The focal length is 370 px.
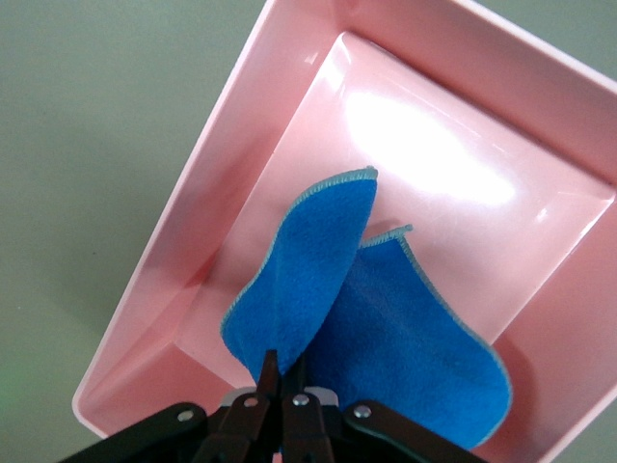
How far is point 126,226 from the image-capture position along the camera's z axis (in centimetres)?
32.9

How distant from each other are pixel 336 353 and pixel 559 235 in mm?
195

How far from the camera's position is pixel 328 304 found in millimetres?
148

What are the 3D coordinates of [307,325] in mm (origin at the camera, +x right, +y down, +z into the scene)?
(-1, 36, 146)

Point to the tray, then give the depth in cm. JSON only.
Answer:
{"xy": [232, 193], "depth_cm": 26.6}

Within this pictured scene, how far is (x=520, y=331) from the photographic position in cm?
26.3

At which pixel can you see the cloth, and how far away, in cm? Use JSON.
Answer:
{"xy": [376, 329], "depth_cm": 17.6}

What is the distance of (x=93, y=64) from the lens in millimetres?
308

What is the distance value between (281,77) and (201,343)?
0.23 m

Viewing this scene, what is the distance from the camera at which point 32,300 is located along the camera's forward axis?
1.202 feet

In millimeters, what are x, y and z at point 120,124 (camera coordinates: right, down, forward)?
(-161, -91, 313)

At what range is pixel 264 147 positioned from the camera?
26.7cm

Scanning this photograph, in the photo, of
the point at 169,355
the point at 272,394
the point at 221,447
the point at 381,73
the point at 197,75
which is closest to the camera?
the point at 221,447

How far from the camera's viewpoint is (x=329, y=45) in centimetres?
26.0

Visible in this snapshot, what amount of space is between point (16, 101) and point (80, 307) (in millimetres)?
194

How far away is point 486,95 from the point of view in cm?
23.3

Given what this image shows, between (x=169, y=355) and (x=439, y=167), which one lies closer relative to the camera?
(x=439, y=167)

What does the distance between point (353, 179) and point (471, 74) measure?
0.378 ft

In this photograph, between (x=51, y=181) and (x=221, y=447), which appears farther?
(x=51, y=181)
